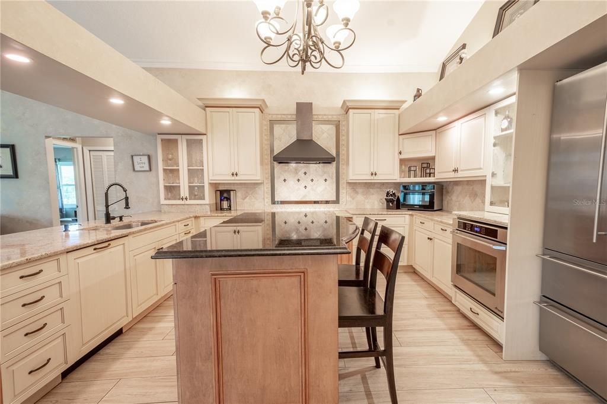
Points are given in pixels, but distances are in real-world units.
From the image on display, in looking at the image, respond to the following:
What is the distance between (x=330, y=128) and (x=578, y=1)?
292cm

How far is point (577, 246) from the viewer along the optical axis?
55.0 inches

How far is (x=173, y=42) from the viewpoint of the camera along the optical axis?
3348 mm

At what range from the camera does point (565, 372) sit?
1.55 m

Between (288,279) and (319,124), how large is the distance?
328cm

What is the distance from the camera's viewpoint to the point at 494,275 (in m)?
1.83

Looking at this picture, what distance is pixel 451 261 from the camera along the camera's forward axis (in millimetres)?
2463

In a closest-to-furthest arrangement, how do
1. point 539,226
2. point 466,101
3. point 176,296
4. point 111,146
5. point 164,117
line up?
point 176,296 → point 539,226 → point 466,101 → point 164,117 → point 111,146

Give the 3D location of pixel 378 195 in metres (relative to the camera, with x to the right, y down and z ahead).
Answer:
(1.32, -0.11, 4.04)

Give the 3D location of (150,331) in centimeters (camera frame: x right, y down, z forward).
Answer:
(-140, 119, 210)

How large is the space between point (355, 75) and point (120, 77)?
3.30 metres

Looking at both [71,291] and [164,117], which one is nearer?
[71,291]

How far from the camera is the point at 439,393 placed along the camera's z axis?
1.44 metres

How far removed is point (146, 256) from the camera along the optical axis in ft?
7.48

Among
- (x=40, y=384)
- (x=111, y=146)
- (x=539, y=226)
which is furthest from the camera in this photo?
(x=111, y=146)

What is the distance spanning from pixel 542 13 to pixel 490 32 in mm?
1868

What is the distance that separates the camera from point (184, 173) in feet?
11.7

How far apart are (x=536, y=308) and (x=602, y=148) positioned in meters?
1.16

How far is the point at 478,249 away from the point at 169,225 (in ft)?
10.4

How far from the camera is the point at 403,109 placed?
376 centimetres

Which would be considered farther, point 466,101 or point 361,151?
point 361,151

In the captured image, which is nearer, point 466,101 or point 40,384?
point 40,384

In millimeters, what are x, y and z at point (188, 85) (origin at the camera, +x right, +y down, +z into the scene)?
(-1901, -1940, 3795)
